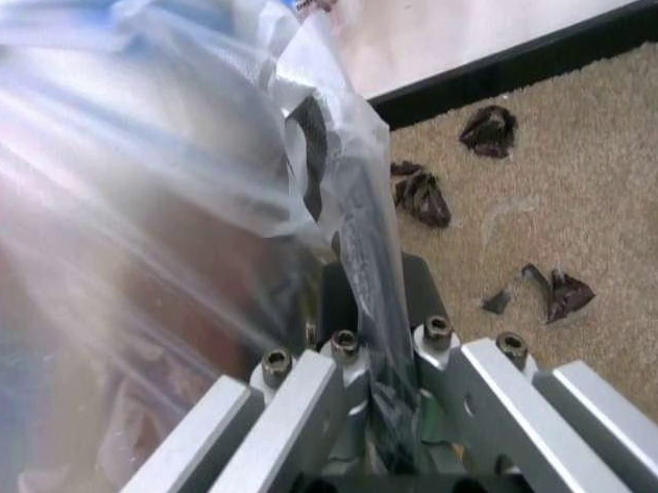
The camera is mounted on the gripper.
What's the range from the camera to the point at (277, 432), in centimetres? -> Looks like 6.4 centimetres.
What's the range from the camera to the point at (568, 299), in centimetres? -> Looks like 34.5 centimetres.
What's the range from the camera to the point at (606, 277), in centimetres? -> Looks like 34.1 centimetres.
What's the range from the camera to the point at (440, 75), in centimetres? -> Looks like 43.9 centimetres.
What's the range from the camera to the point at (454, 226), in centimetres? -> Looks like 42.0 centimetres.
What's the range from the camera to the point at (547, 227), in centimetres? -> Looks like 37.8 centimetres.
